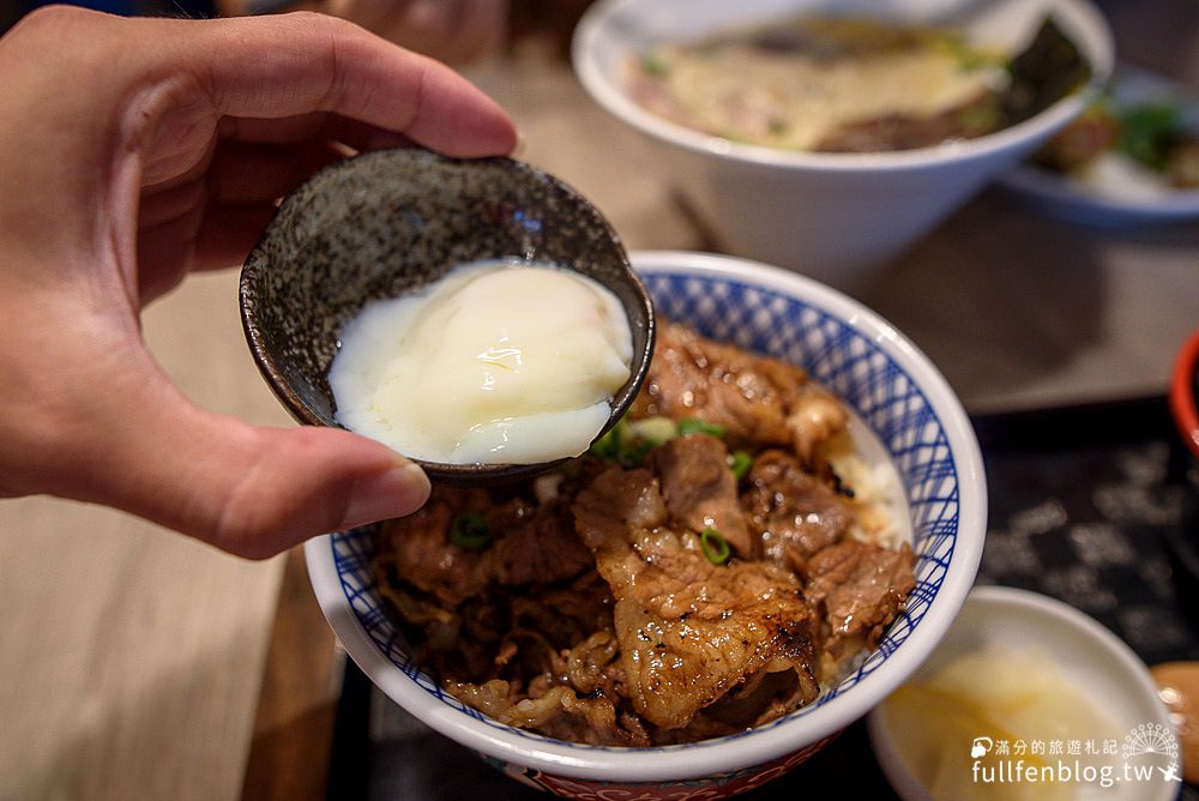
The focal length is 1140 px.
Planning a pinch grasp: is the black speckled bowl at x=410, y=253 narrower than the 200 millimetres finger gap? Write 1 for yes and 0 for no.
1
